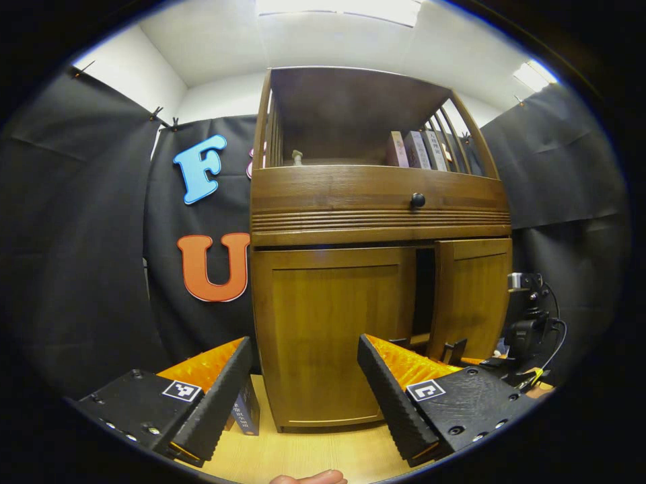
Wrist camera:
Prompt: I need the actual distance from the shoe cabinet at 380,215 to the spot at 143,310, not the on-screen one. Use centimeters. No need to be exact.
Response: Close to 84 centimetres.

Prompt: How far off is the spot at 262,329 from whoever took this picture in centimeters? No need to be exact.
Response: Estimated at 31 centimetres.

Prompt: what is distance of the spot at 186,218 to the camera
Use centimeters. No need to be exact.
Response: It's 72 centimetres away.

